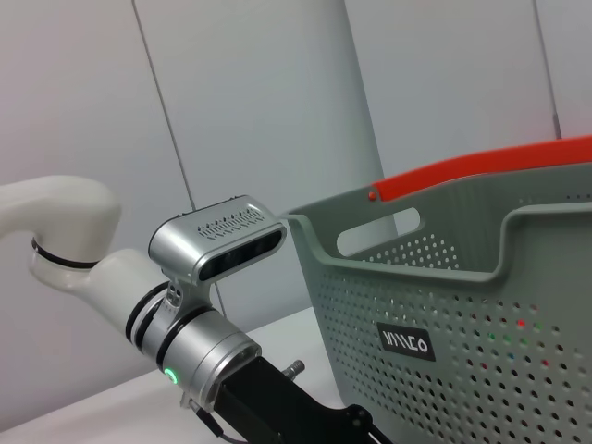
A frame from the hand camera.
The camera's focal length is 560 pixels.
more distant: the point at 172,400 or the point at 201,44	the point at 201,44
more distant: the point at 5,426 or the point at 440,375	the point at 5,426
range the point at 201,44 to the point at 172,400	52.4 centimeters
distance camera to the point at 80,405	74.3 centimeters
